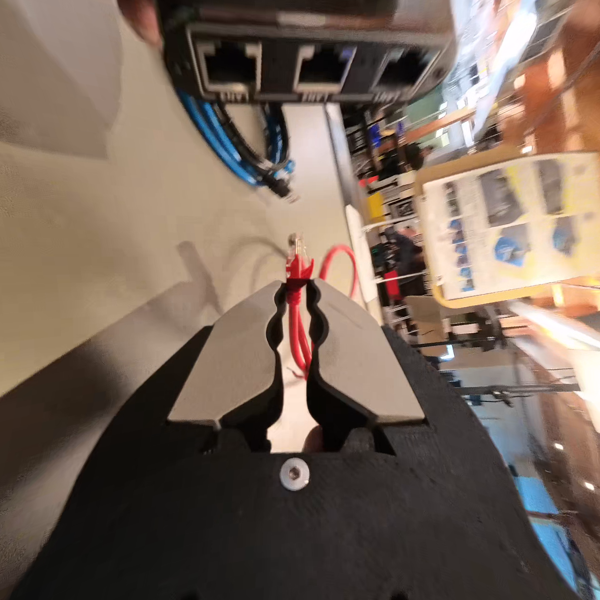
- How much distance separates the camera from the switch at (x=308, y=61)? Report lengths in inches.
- 2.7 inches
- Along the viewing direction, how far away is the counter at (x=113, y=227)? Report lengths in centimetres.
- 11.9 centimetres
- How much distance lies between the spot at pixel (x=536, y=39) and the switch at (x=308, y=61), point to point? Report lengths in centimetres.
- 503.9 centimetres
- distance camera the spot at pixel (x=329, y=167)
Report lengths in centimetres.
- 50.2 centimetres
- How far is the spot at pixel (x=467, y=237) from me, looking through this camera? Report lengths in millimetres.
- 582 millimetres
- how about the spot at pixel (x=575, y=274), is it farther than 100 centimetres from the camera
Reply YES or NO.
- NO
